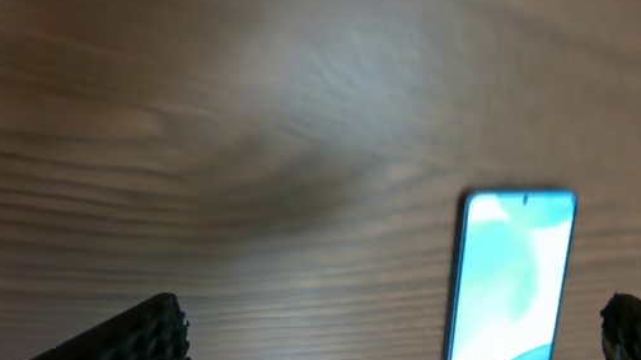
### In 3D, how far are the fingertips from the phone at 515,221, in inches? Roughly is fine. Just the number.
6

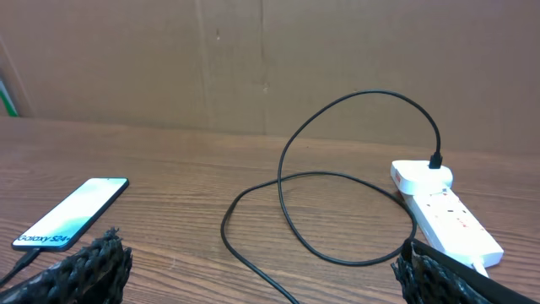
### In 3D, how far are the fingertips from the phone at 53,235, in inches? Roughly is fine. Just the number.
15

